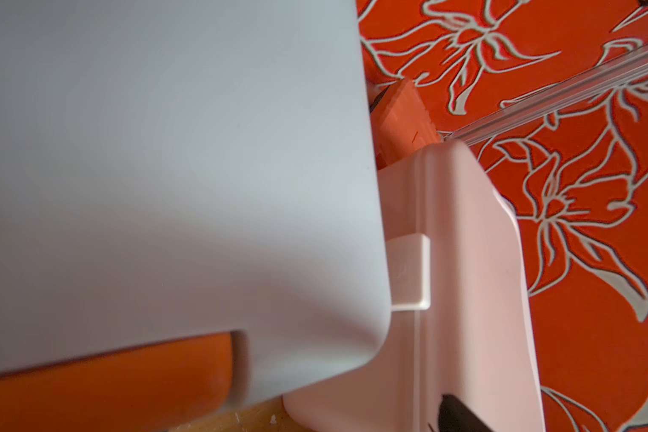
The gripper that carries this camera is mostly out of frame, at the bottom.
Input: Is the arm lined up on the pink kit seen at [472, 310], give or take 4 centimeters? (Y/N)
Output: N.
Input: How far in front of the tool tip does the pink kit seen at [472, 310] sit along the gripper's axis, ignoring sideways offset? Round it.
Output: 7 centimeters.
